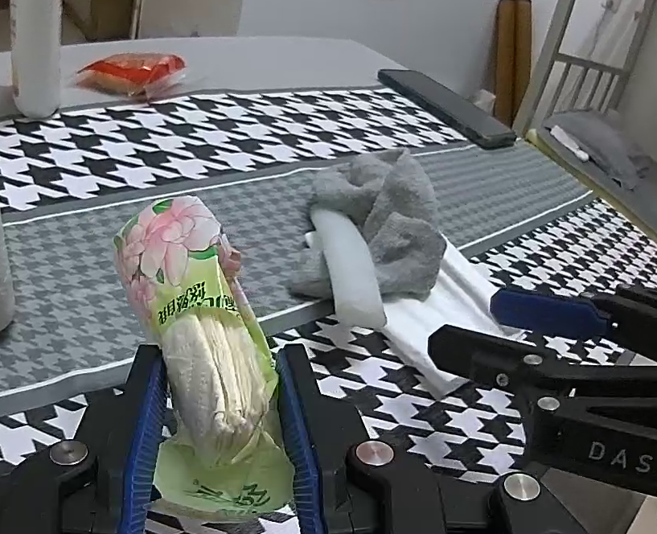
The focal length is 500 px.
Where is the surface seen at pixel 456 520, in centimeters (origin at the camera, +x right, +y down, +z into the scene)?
(2.3, 4.2, 7.3)

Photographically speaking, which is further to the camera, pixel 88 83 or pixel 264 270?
pixel 88 83

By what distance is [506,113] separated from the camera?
228.2 cm

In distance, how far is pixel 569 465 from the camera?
0.408ft

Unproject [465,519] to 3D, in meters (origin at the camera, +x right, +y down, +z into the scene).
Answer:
(0.025, 0.042, 0.074)

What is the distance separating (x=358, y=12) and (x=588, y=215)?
4.572 ft

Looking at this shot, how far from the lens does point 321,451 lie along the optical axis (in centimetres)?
8.5

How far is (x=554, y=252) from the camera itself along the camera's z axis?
35.5cm

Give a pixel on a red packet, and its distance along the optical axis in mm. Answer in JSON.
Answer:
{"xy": [134, 69], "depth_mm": 354}

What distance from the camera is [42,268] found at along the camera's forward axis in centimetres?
20.5

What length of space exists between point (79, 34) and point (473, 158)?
293.4 cm

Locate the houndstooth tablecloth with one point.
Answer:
(376, 138)

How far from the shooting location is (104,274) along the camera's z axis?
0.216 m

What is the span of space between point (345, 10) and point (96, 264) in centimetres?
156.1

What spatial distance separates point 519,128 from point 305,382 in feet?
5.026

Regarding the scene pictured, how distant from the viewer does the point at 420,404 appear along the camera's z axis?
21.4 cm

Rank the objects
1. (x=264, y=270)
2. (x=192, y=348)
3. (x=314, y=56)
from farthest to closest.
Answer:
(x=314, y=56)
(x=264, y=270)
(x=192, y=348)

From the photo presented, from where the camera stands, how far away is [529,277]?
31.8cm

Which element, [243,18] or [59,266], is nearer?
[59,266]
